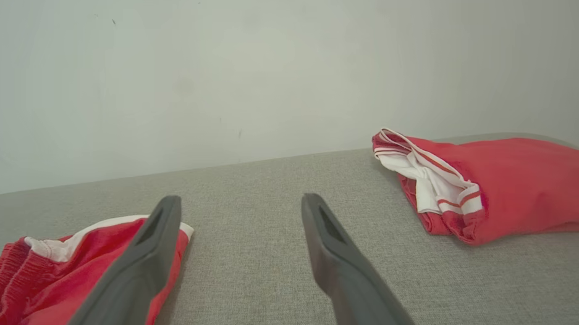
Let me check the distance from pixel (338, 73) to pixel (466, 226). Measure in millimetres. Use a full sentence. The 3D distance between pixel (338, 73) and pixel (466, 226) comes to 409mm.
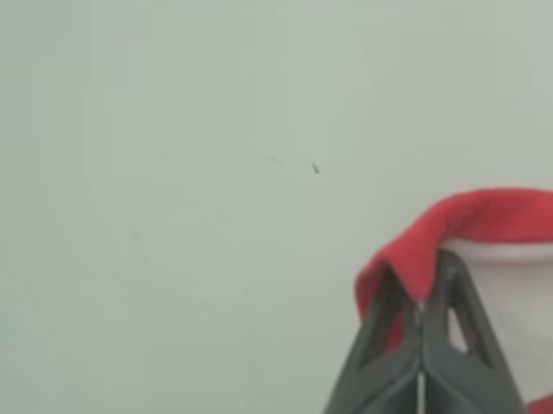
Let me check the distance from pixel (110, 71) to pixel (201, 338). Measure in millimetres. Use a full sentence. The 3D distance between pixel (110, 71) and pixel (201, 338) comes to 208mm.
